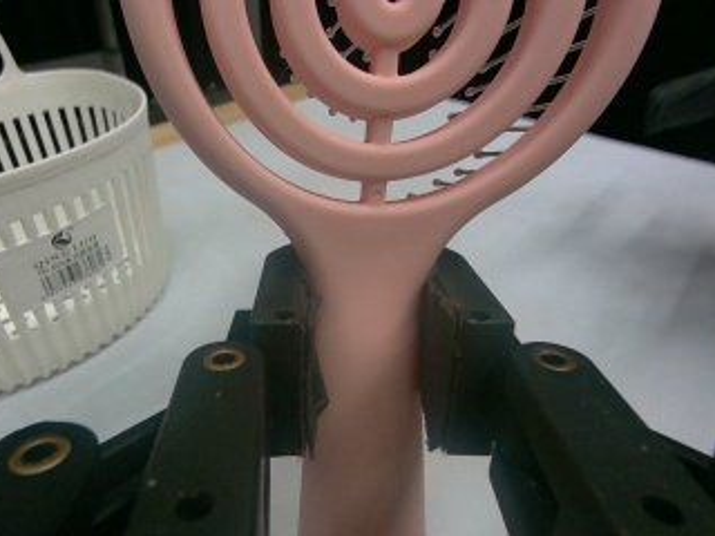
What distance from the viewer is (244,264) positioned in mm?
287

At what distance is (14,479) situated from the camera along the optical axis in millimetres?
49

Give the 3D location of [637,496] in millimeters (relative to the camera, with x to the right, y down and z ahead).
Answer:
(27, 22, 49)

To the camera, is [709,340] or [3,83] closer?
[3,83]

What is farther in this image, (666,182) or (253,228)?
(666,182)

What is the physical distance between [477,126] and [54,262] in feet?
0.574

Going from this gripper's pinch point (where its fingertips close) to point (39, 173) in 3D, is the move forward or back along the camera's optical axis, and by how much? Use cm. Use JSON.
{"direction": "forward", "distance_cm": 4.7}

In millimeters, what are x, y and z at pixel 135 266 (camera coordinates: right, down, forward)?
(-107, -1, 224)

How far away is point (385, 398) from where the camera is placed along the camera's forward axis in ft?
0.306

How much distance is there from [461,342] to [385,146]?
1.29 inches

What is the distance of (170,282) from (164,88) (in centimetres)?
21.9

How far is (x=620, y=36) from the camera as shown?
0.073 metres

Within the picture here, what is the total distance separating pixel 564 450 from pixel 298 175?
0.358 meters

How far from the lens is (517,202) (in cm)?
37.3

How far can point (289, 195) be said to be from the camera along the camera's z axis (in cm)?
8.0

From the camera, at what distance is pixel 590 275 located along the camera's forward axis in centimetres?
30.3

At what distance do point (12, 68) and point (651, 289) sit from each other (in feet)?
1.221

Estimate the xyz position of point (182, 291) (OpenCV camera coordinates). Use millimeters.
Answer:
(-98, 13, 263)

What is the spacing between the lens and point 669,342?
26.2 centimetres

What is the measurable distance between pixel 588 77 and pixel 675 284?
10.91 inches

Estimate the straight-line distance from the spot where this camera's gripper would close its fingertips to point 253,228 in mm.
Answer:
220

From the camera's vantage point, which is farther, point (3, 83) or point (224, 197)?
point (224, 197)

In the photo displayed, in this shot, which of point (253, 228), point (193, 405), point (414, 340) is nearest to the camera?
point (193, 405)

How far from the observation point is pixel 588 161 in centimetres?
44.2

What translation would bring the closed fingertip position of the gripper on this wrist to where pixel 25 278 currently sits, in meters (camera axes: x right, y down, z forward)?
(-0.127, -0.003, 0.061)

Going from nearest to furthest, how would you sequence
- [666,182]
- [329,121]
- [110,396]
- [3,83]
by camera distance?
[110,396] → [3,83] → [666,182] → [329,121]

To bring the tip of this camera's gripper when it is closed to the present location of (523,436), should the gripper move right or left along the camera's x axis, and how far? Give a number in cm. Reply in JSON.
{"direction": "right", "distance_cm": 2.2}
